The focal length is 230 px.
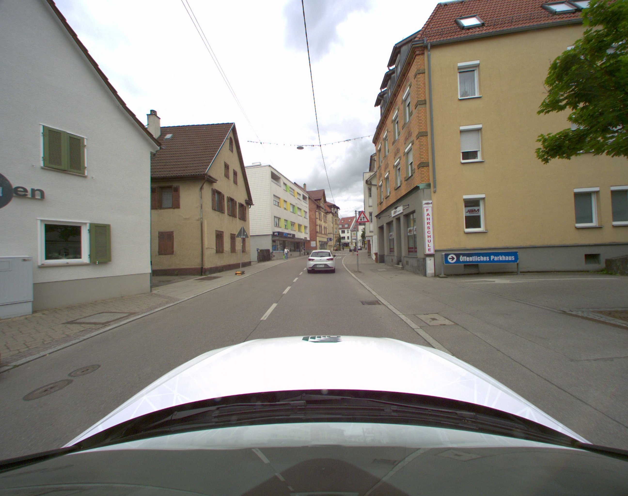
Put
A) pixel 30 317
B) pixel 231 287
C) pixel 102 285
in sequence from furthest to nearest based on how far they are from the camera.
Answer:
pixel 231 287 → pixel 102 285 → pixel 30 317

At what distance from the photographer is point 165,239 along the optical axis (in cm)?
1398

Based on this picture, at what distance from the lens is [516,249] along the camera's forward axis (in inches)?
416

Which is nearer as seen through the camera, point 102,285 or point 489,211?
point 102,285

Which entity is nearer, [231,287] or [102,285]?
[102,285]

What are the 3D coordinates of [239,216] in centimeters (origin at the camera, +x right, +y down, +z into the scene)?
(-656, -245, 1939)

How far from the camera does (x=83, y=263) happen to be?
693cm

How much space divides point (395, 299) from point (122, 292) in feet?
28.6

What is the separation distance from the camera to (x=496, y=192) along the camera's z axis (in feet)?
35.3

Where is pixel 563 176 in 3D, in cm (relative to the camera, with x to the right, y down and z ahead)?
(1083, -308, 1039)

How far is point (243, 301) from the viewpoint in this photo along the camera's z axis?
7.03m

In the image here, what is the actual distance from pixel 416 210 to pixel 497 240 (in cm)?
374

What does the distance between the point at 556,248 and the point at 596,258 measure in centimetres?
175

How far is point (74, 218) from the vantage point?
6770 millimetres

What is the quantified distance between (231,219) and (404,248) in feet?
41.3

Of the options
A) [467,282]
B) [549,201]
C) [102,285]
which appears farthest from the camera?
[549,201]

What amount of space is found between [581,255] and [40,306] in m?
19.1

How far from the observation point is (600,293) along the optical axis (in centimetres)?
598

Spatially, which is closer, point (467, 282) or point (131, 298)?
point (131, 298)

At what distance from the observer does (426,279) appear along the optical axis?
9.92 m

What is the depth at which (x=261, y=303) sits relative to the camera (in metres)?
6.67

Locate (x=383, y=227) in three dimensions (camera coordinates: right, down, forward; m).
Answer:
(5.67, -1.62, 20.61)

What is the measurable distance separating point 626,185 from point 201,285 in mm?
18866
